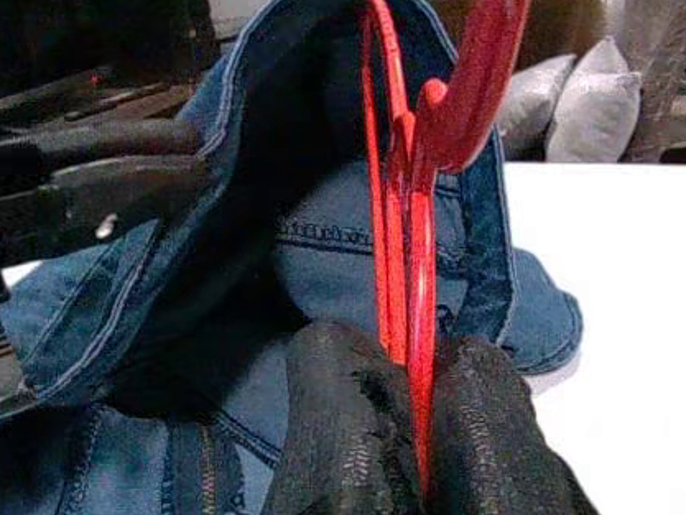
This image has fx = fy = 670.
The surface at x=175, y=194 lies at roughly 0.234 metres from the camera.
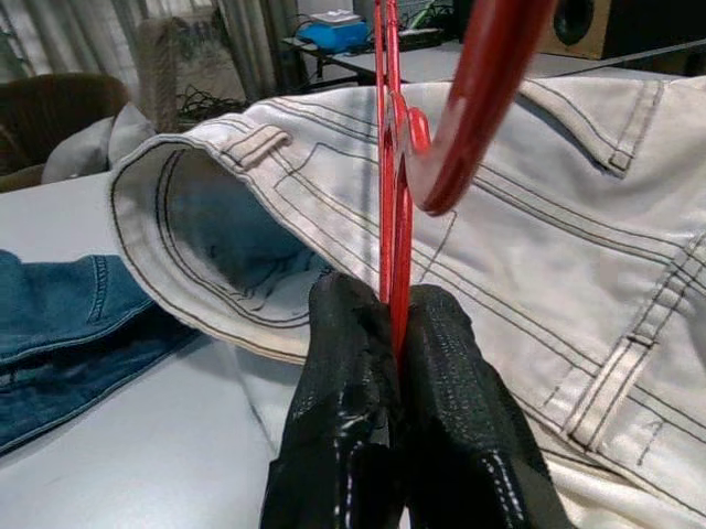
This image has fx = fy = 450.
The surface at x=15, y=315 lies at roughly 0.303 metres from the camera.
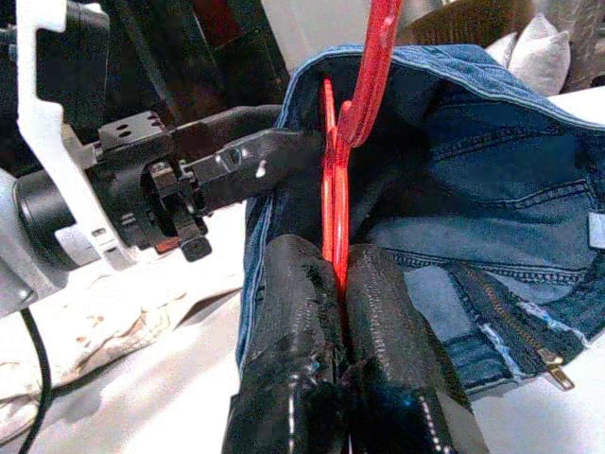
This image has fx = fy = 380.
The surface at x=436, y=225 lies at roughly 0.286 metres from the camera.
